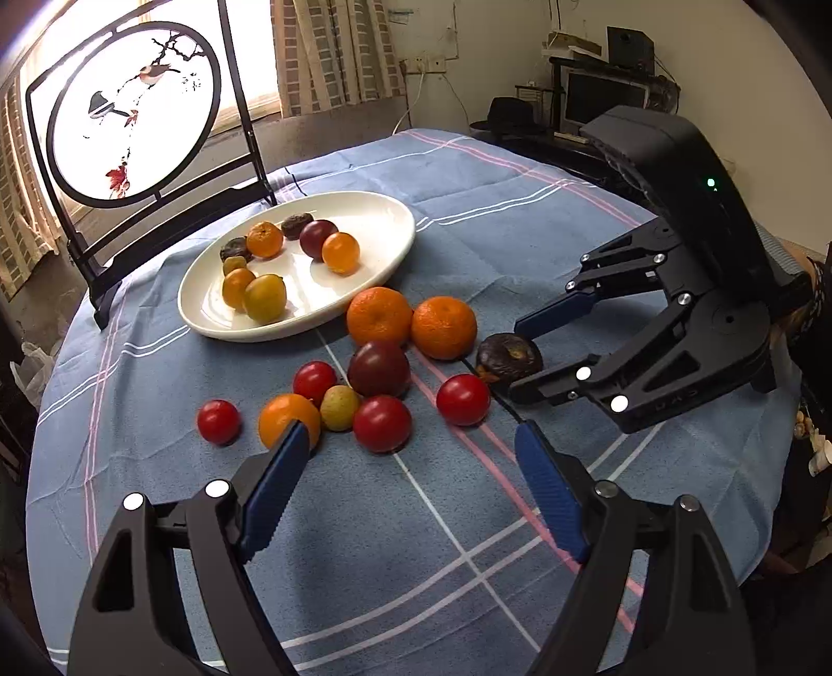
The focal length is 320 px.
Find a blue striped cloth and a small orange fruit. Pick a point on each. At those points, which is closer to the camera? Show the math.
Blue striped cloth: at (420, 559), depth: about 13.0 cm
Small orange fruit: at (443, 329), depth: about 19.7 cm
Compare the depths: 13.0 < 19.7
Answer: blue striped cloth
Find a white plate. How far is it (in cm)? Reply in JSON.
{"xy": [382, 226], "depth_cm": 33.2}
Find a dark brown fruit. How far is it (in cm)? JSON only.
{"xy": [507, 358], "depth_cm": 18.1}
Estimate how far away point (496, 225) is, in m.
0.339
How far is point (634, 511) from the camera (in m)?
0.058
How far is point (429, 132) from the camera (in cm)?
66.6
